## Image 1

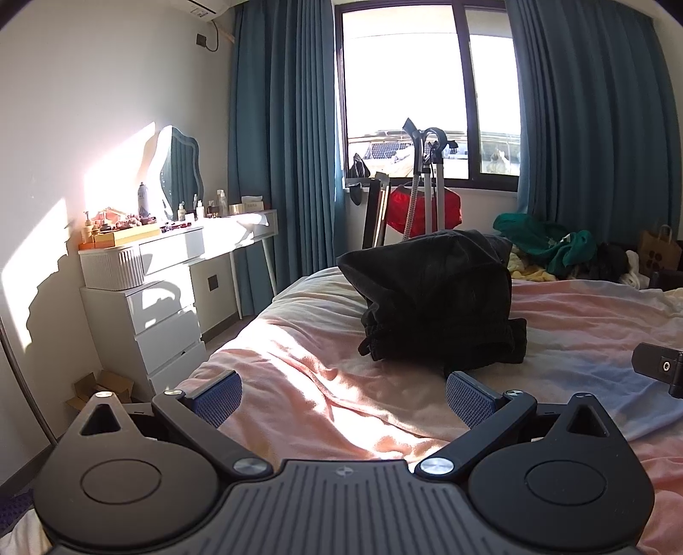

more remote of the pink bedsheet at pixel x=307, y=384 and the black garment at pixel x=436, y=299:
The black garment
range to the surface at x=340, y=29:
1.71 metres
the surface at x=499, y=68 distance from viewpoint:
1.47 metres
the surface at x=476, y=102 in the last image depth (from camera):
1.62 metres
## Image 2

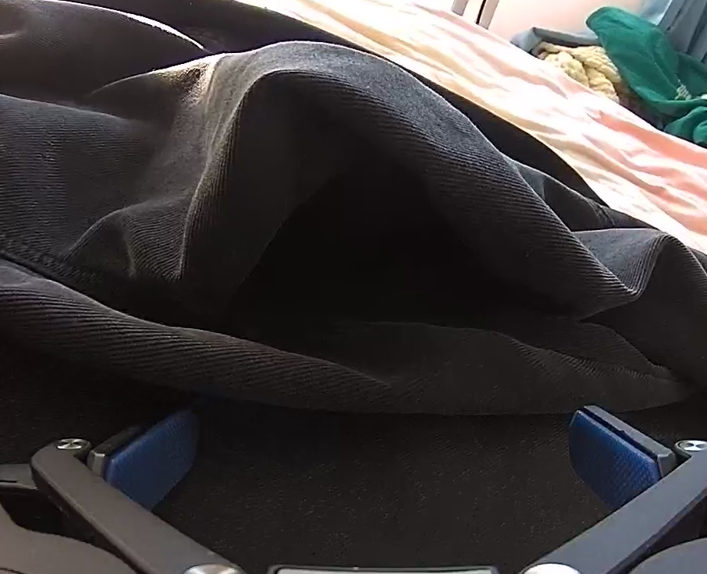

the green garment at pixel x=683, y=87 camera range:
1.40 metres
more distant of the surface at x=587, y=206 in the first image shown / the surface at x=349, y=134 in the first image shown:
The surface at x=349, y=134 in the first image shown
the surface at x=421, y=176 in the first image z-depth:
1.30 metres
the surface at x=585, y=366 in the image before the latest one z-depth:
0.41 metres
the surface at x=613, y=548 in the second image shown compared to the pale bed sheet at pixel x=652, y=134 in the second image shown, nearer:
The surface at x=613, y=548 in the second image shown
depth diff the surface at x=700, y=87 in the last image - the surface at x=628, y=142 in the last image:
0.86 metres
